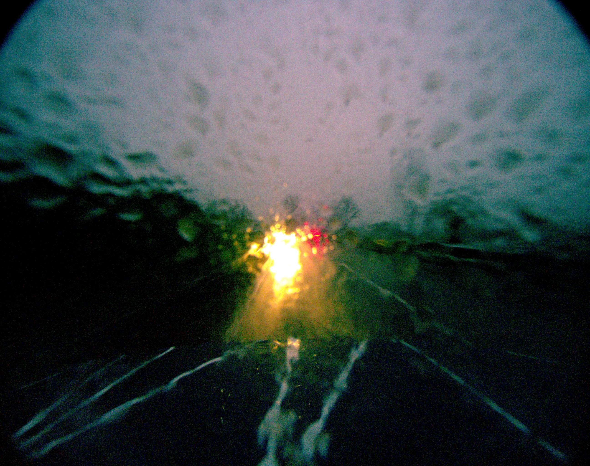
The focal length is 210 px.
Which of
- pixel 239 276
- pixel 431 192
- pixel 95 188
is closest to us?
pixel 239 276

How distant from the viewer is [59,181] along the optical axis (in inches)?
415

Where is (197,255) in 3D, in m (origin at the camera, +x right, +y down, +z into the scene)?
(-5.67, 1.16, 11.88)

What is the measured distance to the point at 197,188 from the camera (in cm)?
3766

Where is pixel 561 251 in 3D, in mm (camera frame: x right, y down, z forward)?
(20601, 1279, 16070)

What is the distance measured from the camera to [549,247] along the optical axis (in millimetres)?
17130

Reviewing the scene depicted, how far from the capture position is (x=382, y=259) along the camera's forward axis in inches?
429

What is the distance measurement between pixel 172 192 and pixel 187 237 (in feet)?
42.0

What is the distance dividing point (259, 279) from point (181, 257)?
17.3 ft

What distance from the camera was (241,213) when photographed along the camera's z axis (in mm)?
72065

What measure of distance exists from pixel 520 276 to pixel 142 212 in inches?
747

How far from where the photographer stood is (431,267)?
8.65 meters

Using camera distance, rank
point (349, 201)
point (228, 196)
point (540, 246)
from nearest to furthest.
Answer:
point (540, 246) < point (349, 201) < point (228, 196)

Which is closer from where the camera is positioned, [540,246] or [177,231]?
[177,231]

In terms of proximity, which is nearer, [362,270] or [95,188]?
[362,270]

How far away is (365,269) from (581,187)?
7.04m

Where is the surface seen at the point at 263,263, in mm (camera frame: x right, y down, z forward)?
(-1850, 1570, 11657)

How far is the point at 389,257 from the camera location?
11960 mm

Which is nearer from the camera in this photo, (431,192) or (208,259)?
(431,192)

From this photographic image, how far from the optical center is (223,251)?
15.9 meters

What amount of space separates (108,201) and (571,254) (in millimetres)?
30231

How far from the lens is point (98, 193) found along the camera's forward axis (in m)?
12.4

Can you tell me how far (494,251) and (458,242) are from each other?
22.1ft
